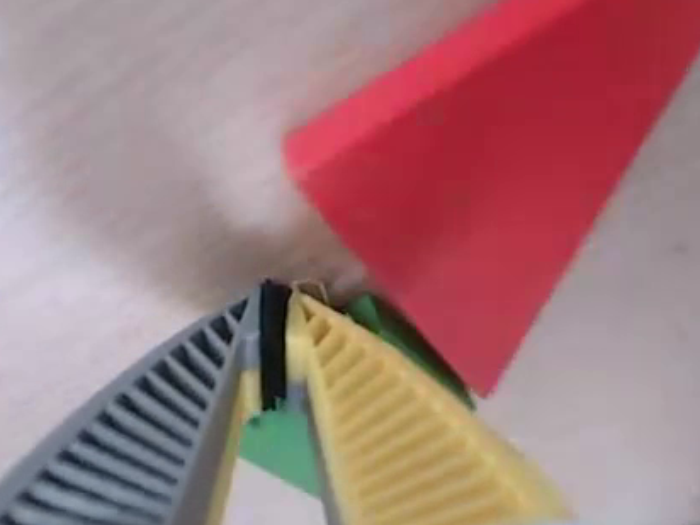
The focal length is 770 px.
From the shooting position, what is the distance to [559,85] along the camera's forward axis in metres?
0.092

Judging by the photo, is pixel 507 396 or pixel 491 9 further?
pixel 507 396

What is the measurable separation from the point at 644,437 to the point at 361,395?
0.369ft

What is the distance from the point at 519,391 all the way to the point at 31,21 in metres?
0.114

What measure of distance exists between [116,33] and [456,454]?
6.1 centimetres

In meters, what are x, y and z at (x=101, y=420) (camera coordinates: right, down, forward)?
(-0.030, 0.019, 0.095)

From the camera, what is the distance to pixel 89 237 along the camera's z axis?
0.093 m

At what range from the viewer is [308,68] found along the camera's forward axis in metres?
0.085

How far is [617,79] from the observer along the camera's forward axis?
0.309 feet

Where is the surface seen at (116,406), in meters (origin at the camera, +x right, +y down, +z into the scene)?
(-0.029, 0.018, 0.096)

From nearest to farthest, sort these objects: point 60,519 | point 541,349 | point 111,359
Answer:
point 60,519
point 111,359
point 541,349

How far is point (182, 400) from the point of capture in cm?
10.0

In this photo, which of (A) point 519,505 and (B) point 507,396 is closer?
(A) point 519,505

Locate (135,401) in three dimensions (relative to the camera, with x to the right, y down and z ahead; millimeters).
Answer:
(-27, 17, 98)

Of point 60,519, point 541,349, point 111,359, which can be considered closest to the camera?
point 60,519

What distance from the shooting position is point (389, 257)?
4.18 inches

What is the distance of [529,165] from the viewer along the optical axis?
10.1cm

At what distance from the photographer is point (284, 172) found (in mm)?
95

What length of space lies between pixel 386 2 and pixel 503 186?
0.032 meters

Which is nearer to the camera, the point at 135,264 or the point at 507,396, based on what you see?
the point at 135,264

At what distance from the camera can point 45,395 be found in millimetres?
111

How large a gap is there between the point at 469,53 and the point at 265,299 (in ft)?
0.164

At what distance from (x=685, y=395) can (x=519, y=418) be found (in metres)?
0.044
